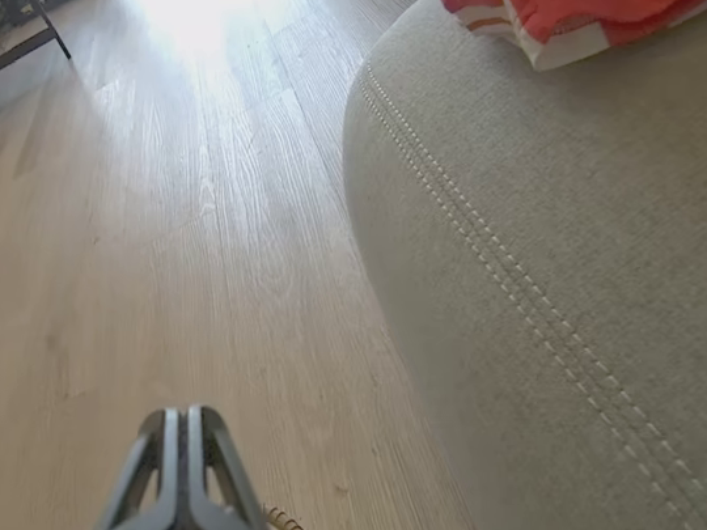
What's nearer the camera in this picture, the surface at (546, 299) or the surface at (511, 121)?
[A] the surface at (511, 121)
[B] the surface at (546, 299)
B
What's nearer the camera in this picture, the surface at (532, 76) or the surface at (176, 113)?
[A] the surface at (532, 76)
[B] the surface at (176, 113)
A
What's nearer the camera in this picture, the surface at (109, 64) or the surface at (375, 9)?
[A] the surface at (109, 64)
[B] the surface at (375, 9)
B
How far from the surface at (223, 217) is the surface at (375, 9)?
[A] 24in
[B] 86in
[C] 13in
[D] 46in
A
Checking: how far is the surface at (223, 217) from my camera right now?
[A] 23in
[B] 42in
B
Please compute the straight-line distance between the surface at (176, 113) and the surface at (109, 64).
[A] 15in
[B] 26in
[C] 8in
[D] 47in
B
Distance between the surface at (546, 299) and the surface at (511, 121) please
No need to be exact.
4in
